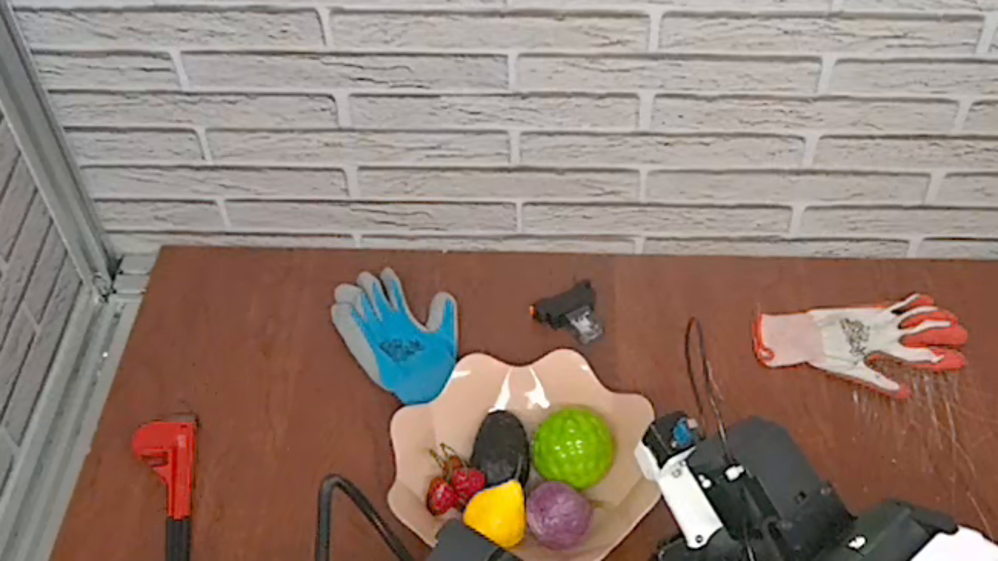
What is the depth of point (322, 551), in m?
0.76
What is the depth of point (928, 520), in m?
0.64
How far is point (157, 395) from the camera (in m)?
1.13
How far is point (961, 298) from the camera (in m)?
1.23
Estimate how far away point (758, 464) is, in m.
0.67
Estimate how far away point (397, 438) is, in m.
1.01
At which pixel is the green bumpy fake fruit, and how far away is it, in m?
(574, 448), 0.994 m
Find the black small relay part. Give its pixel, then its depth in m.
(575, 309), 1.187 m
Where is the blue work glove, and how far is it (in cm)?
(409, 360), 114.4 cm
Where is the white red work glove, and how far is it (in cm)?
(864, 343), 117.7 cm
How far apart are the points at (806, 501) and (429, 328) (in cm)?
58.5
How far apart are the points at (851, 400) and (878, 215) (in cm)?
23.5
